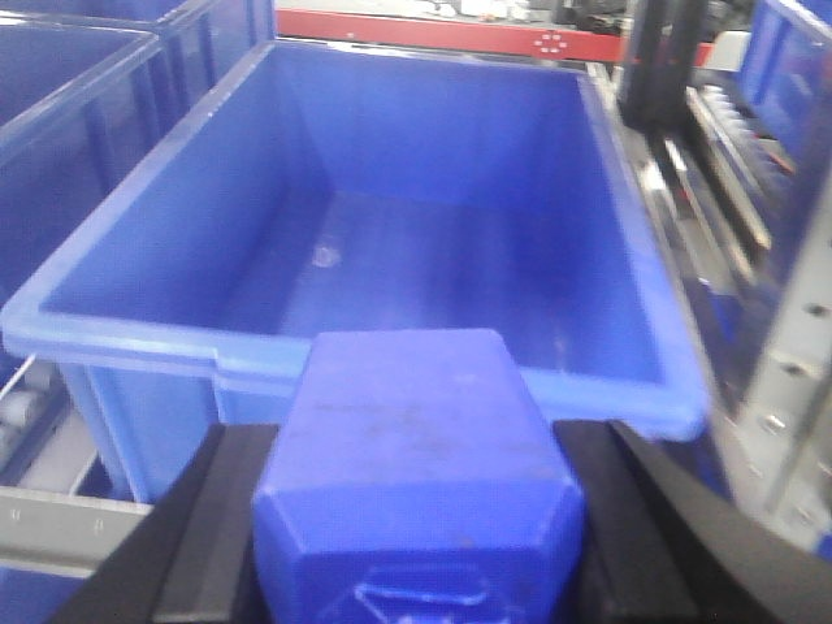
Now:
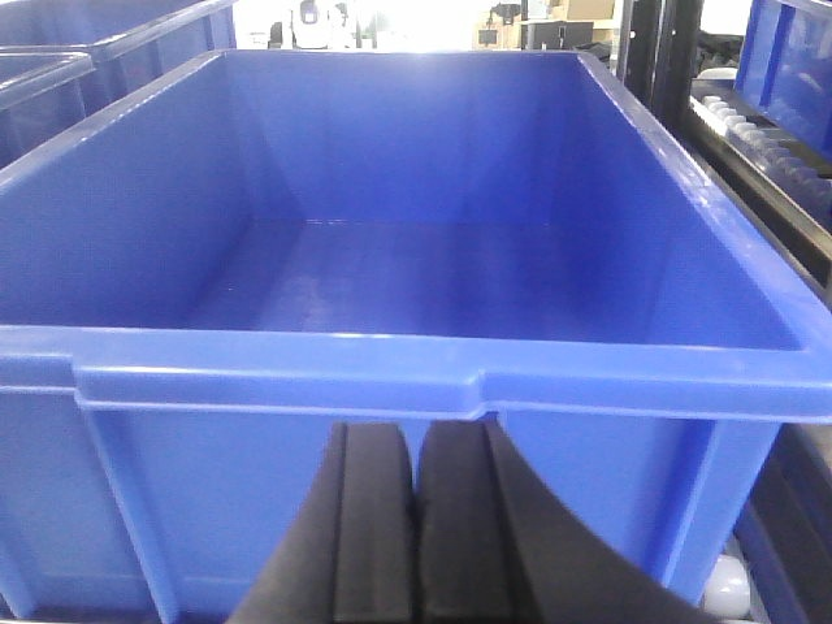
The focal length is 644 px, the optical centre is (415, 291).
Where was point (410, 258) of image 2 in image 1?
[421, 237]
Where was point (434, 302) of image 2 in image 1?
[438, 280]
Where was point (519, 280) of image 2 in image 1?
[509, 266]
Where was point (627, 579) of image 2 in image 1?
on the gripper
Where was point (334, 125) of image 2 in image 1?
[365, 115]
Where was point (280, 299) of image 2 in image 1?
[312, 268]
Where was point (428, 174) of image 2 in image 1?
[442, 163]
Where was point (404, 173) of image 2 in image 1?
[422, 160]
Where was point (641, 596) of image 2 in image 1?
on the gripper
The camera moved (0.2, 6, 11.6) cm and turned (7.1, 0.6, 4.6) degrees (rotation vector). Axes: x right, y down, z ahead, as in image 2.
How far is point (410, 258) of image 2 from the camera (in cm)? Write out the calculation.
In image 1: (421, 237)
Lens distortion: small
Without the rotation = (421, 237) rotated by (-7.1, -0.6, -4.6) degrees = (413, 317)
Disparity in y = 317 - 258 = 59 px
Pixels from centre = 317 - 291 = 26 px
Depth = (focal length · move down - pixels from centre · move ahead) / disparity = (644 · 6 - 26 · 11.6) / 59 = (3864 - 301.6) / 59 = 3562.4 / 59 = 60.4 cm
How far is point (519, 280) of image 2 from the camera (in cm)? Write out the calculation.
In image 1: (509, 266)
Lens distortion: small
Without the rotation = (509, 266) rotated by (-7.1, -0.6, -4.6) degrees = (503, 339)
Disparity in y = 339 - 280 = 59 px
Pixels from centre = 339 - 291 = 48 px
Depth = (focal length · move down - pixels from centre · move ahead) / disparity = (644 · 6 - 48 · 11.6) / 59 = (3864 - 556.8) / 59 = 3307.2 / 59 = 56.1 cm
